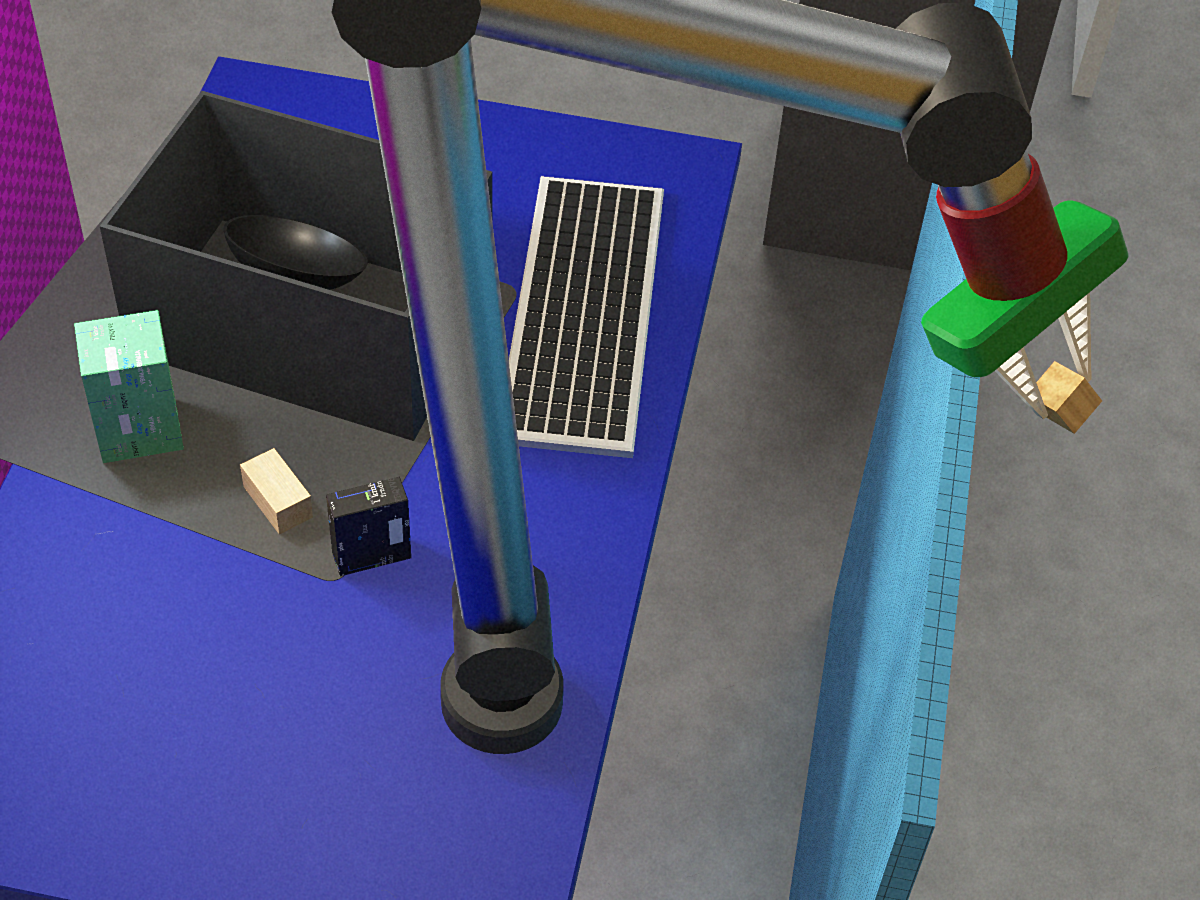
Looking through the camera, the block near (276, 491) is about 1.7 m away.
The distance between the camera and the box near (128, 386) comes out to 1.7 m.
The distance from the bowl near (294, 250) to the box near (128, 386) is 0.3 m.
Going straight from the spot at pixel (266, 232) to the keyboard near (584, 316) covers 0.3 m.
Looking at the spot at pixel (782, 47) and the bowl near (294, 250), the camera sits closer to the spot at pixel (782, 47).
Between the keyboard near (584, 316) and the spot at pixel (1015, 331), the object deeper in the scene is the keyboard near (584, 316).
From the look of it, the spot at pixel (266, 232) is 1.9 m from the camera.
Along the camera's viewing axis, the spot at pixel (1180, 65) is 3.5 m out.
